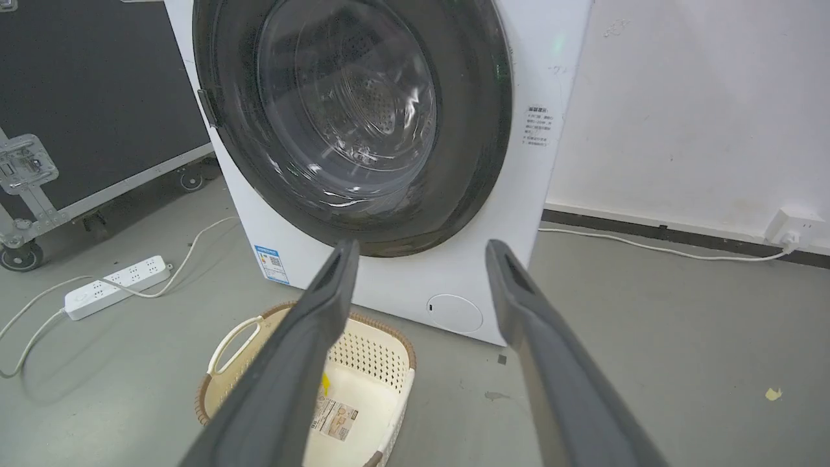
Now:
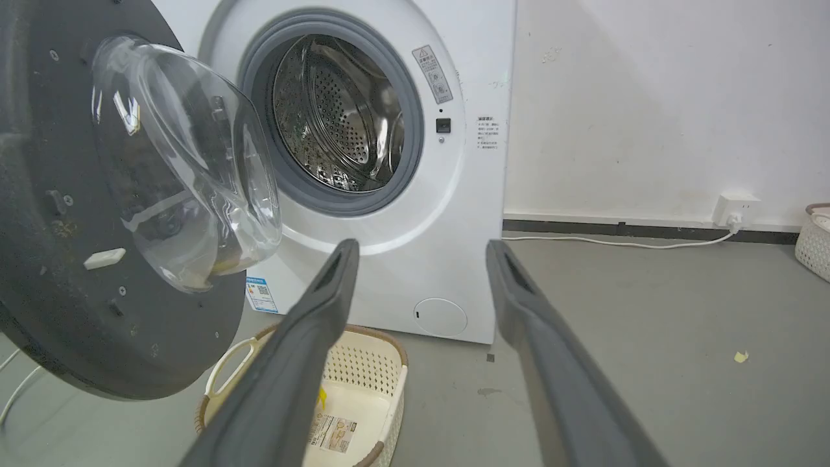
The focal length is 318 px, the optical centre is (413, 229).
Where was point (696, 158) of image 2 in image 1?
[763, 165]
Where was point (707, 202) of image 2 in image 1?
[763, 215]
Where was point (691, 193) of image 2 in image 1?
[748, 203]
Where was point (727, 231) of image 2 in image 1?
[780, 249]
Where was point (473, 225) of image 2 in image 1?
[503, 226]
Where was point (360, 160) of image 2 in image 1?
[386, 130]
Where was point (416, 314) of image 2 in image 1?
[429, 306]
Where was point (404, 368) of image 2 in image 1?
[412, 371]
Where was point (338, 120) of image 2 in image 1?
[365, 84]
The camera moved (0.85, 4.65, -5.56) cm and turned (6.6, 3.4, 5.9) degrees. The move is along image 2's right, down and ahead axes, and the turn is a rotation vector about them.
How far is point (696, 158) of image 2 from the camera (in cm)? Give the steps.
In image 1: (763, 165)
Lens distortion: too large to triangulate
Estimated depth ≈ 88.1 cm
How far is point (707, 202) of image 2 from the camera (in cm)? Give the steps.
In image 1: (763, 215)
Lens distortion: too large to triangulate
Estimated depth ≈ 92.8 cm
